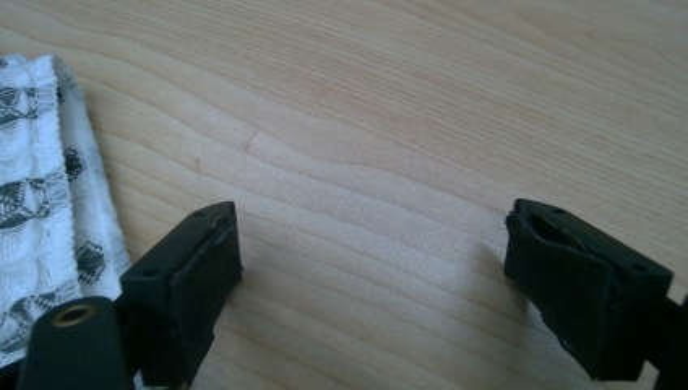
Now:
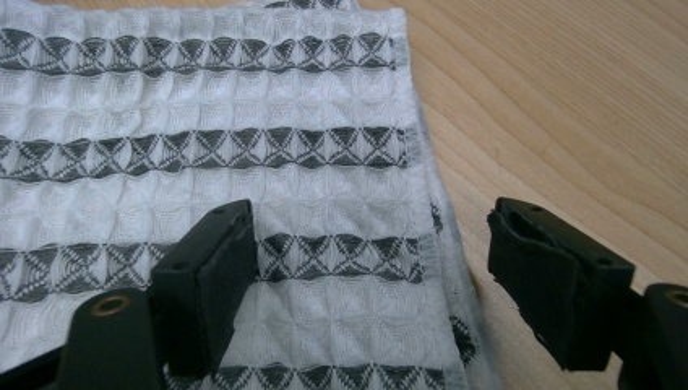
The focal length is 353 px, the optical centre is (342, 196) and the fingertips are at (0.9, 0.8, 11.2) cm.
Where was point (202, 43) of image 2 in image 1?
out of view
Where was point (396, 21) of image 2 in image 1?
[40, 69]
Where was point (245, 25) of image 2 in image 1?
out of view
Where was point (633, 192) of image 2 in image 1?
[346, 154]
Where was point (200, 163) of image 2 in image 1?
out of view
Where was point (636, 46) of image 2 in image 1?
[340, 20]
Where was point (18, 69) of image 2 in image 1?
out of view
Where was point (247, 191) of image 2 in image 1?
out of view
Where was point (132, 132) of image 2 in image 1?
out of view
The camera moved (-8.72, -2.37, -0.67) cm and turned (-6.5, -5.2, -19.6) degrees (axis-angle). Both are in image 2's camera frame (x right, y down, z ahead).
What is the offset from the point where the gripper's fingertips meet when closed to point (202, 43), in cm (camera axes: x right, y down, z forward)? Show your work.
In image 1: out of view, so can't triangulate
Estimated depth ≈ 12.9 cm
Right of the camera = (x − centre x) × depth / focal length = (202 − 342) × 12.9 / 353 = -5.1 cm
Down from the camera = (y − centre y) × depth / focal length = (43 − 196) × 12.9 / 353 = -5.6 cm
Offset = (right, down, depth) − fingertips = (-5.1, -5.6, 12.9) − (0.9, 0.8, 11.2) = (-6.0, -6.4, 1.7) cm
Between the fingers? no
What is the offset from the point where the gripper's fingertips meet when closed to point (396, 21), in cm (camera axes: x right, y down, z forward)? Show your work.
In image 1: (40, 69)
Lens distortion: small
With the camera's turn undone = (40, 69) rotated by (6.5, 5.2, 19.6) degrees = (139, -58)
Parallax in x = 139 − 396 = -257 px
Pixels from centre = 139 − 342 = -203 px
Depth = (focal length × move right − pixels from centre × move ahead) / parallax = (353 × (-8.72) − (-203) × (-0.67)) / (-257) = (-3078.16 − 136.01) / (-257) = -3214.17 / (-257) = 12.5 cm
Right of the camera = (x − centre x) × depth / focal length = (396 − 342) × 12.5 / 353 = 1.9 cm
Down from the camera = (y − centre y) × depth / focal length = (21 − 196) × 12.5 / 353 = -6.2 cm
Offset = (right, down, depth) − fingertips = (1.9, -6.2, 12.5) − (0.9, 0.8, 11.2) = (1.0, -7.0, 1.3) cm
Between the fingers? no
